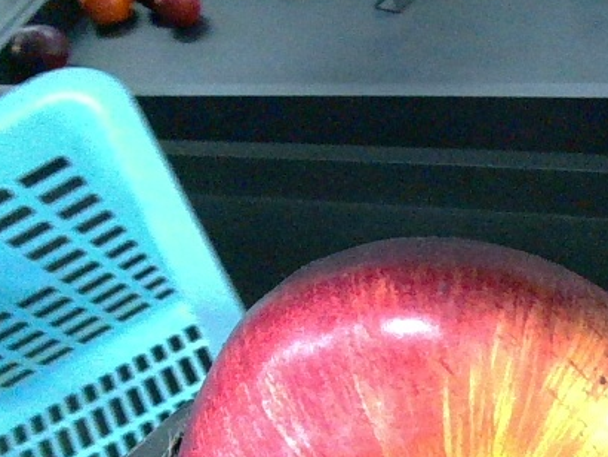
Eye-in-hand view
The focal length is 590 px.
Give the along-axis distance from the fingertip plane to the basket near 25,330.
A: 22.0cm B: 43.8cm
A: 22.0cm
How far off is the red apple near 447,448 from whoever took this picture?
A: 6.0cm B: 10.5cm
A: 6.0cm
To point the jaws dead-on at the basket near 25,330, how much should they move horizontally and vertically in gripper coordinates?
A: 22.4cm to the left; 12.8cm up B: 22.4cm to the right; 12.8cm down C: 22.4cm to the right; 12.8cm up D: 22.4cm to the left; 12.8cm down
D: 22.4cm to the left; 12.8cm down
